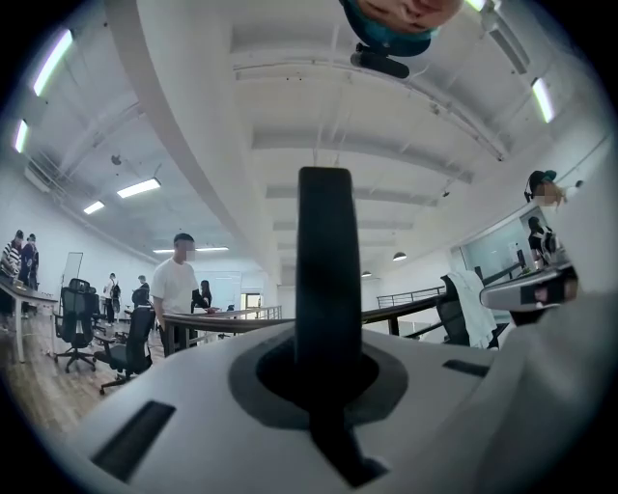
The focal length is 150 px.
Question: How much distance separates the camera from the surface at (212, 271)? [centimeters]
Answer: about 461.5cm

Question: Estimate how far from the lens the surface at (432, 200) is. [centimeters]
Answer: about 342.1cm

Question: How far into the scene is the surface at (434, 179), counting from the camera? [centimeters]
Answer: about 285.9cm

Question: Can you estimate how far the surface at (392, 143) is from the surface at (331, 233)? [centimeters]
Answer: about 327.0cm

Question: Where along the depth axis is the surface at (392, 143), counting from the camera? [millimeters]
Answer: about 2171mm

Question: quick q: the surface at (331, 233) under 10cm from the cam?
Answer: yep

